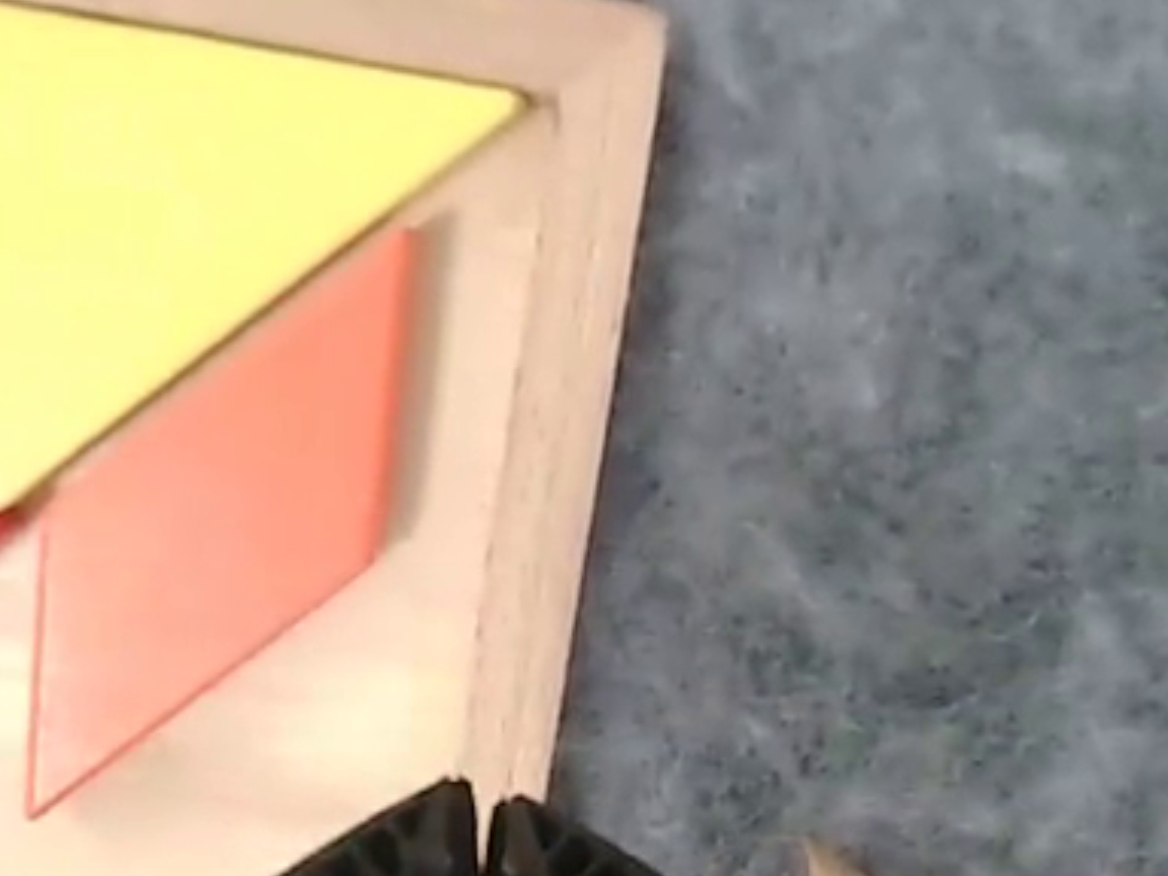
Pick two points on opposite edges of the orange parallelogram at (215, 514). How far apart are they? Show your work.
Real size ≈ 2.8 cm
Edges: (140, 417), (297, 619)
Size in the image = √((297 - 140)² + (619 - 417)²) = 256 px
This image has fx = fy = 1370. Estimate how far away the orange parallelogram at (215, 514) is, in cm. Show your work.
Depth = focal length × real size / size in the image = 1370 × 2.8 / 256 = 15.0 cm
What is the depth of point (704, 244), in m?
0.152
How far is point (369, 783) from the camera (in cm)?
16.3
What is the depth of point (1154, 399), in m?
0.158
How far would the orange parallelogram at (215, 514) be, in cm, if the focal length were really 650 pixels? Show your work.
Depth = focal length × real size / size in the image = 650 × 2.8 / 256 = 7.1 cm
